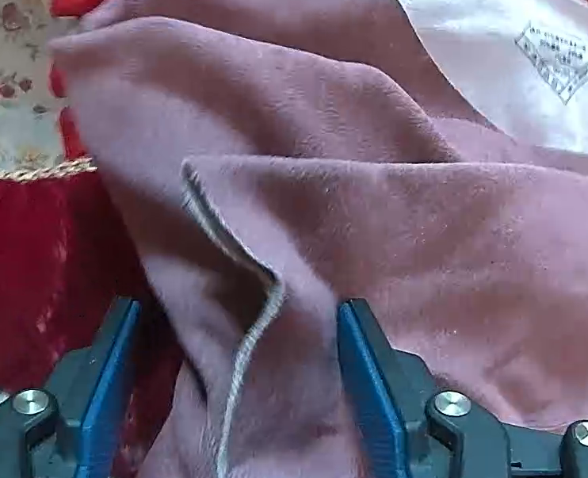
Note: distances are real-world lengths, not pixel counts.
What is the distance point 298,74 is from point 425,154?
0.139 feet

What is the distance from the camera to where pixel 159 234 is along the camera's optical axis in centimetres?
11.5

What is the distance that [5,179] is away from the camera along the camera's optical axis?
0.603 feet

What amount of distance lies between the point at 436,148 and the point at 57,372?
11.3 centimetres

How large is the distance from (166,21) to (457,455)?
4.91 inches

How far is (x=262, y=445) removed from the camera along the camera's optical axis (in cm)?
10.0

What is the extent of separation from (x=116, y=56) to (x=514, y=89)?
151 millimetres

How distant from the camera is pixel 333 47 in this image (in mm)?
159

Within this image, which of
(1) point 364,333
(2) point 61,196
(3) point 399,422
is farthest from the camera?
(2) point 61,196

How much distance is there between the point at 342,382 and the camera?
4.44 inches

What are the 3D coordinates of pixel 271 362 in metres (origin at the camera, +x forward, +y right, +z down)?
(0.102, -0.004, 0.026)

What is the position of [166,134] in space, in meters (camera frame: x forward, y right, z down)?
(0.118, -0.032, -0.026)

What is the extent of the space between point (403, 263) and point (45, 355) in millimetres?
117

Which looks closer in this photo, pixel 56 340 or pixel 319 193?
pixel 319 193

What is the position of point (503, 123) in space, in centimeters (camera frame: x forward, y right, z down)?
(18.0, 8.5, -4.4)

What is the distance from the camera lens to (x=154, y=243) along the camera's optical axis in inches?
4.60

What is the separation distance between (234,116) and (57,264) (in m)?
0.089

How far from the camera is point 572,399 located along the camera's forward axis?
16.3 centimetres

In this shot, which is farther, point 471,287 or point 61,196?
point 61,196

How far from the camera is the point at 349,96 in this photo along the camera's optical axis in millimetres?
129

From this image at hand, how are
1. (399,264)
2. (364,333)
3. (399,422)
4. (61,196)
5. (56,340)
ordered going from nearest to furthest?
(399,422), (364,333), (399,264), (56,340), (61,196)

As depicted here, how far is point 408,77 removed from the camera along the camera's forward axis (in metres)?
0.168

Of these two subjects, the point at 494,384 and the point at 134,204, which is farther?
the point at 494,384
